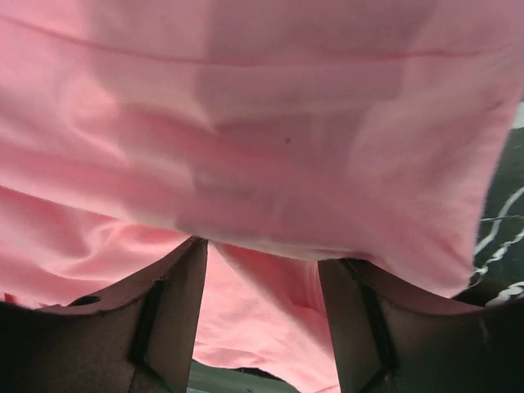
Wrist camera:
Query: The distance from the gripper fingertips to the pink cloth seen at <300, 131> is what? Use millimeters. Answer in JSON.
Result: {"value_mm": 62}
